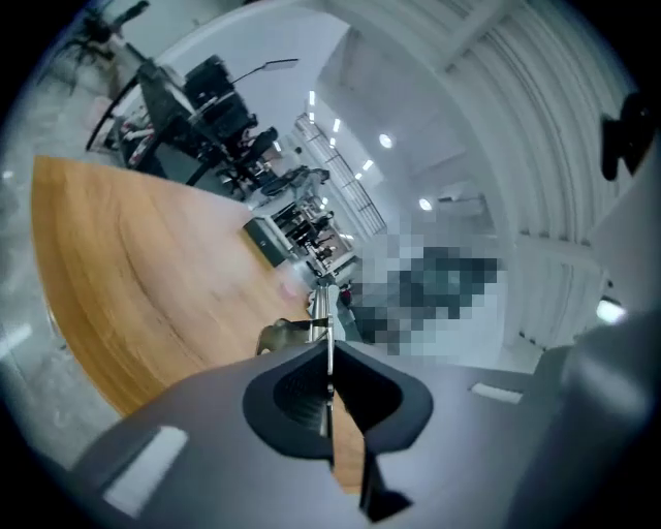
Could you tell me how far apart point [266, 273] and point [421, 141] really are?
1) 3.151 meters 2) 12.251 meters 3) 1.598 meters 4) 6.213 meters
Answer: 4
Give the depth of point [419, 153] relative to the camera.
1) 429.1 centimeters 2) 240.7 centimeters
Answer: 1
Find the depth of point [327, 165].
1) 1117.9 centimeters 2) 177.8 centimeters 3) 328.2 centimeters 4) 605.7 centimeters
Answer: 4
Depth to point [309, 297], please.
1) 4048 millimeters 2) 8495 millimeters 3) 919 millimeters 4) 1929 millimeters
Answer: 3
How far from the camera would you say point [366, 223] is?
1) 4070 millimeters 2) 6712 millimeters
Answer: 2
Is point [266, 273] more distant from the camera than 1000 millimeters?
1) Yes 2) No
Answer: 2
